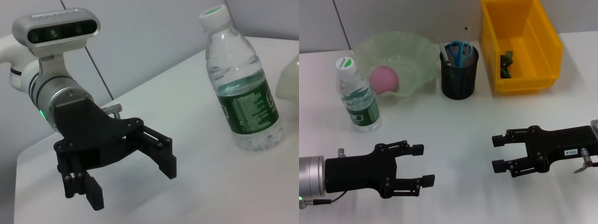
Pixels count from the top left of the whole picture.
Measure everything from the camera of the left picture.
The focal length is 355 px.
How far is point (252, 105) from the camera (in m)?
0.41
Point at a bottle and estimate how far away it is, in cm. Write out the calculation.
Position in the image: (240, 90)
Edge pixels: (212, 8), (263, 149)
Size in the image = sqrt((263 - 212)^2 + (149 - 8)^2) = 150 px
Physical size: about 17.8 cm
Distance = focal length * physical size / size in the image = 355 * 17.8 / 150 = 42.1 cm
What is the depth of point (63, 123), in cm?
34.5
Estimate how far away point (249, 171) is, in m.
0.41
